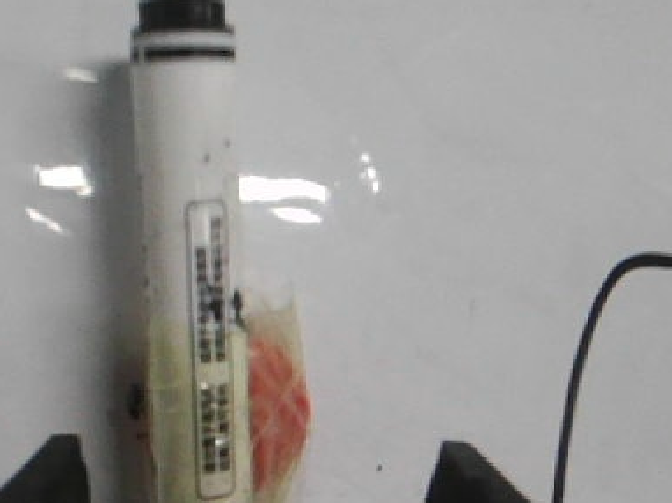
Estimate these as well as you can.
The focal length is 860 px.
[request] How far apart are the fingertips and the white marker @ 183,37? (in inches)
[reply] Around 2.4 inches, I'd say.
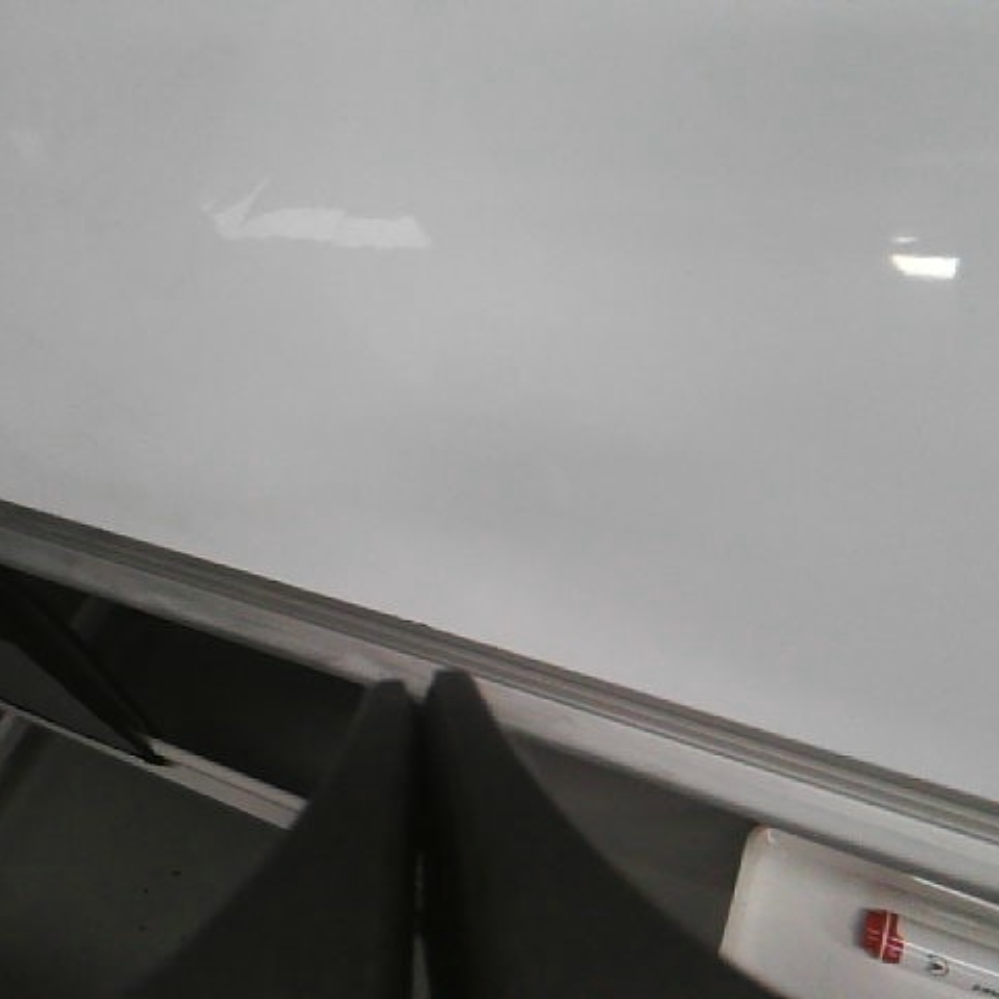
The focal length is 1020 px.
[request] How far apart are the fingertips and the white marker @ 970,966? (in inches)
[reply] Around 11.1 inches, I'd say.
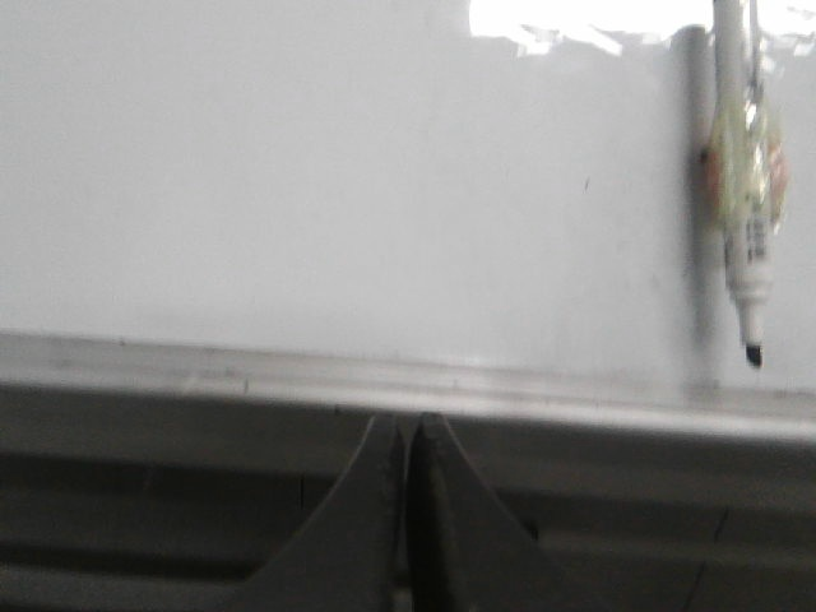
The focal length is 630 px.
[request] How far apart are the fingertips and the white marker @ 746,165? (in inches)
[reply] Around 7.1 inches, I'd say.
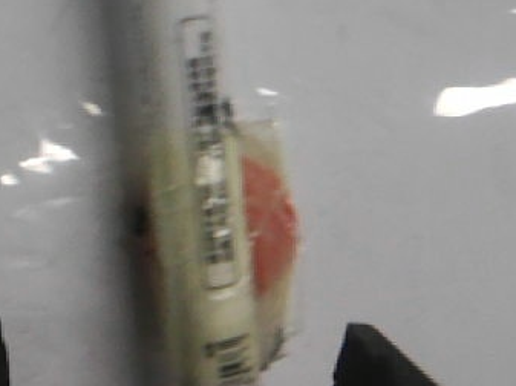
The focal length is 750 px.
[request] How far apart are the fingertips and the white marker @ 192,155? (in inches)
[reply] Around 1.4 inches, I'd say.
